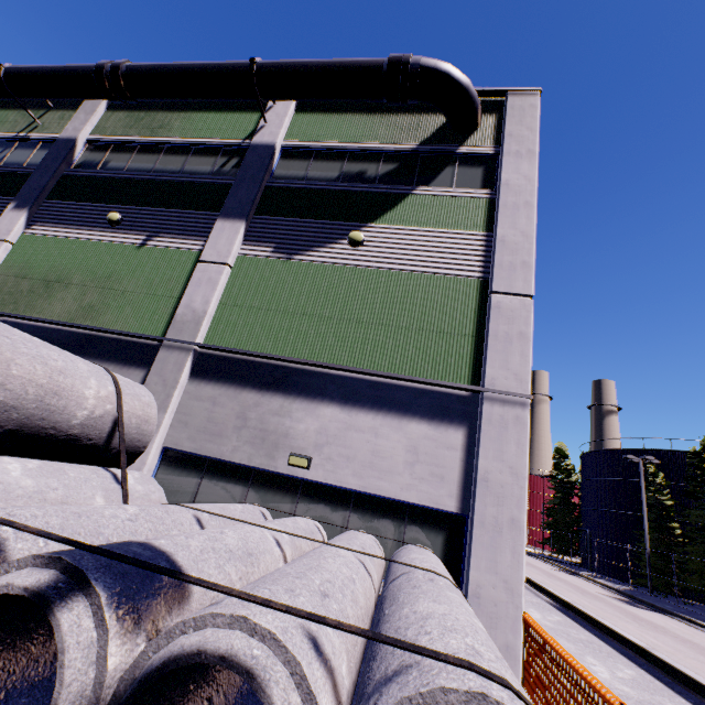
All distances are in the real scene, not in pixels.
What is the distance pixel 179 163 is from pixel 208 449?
403 inches

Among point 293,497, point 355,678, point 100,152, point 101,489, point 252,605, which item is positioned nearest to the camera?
point 252,605

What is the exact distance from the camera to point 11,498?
13.7 ft

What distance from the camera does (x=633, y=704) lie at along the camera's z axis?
7.23 meters

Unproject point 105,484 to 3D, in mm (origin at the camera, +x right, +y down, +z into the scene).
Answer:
(-3993, 2125, 5691)

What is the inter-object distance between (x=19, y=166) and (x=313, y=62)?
468 inches

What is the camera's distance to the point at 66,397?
218 inches

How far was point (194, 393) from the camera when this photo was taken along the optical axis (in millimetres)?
8719

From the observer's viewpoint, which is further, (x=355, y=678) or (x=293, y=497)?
(x=293, y=497)

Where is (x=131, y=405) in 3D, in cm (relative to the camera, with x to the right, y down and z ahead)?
(-433, 105, 691)

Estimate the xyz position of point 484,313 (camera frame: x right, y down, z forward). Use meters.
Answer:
(3.19, -0.95, 8.55)

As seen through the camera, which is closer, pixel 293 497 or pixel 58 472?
pixel 58 472

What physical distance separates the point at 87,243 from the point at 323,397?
9461mm

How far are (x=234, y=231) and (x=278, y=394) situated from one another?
5225 mm

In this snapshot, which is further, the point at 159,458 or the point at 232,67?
the point at 232,67

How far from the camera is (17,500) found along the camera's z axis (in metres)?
4.22

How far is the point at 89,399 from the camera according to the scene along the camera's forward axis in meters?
5.95

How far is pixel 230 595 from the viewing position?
1.89 metres

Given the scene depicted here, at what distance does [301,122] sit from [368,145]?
109 inches

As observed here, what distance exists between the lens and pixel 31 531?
2.16 m

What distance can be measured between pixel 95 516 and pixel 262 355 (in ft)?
18.4

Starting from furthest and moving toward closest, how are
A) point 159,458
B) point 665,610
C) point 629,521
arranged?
point 629,521, point 665,610, point 159,458

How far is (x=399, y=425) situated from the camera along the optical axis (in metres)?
7.78
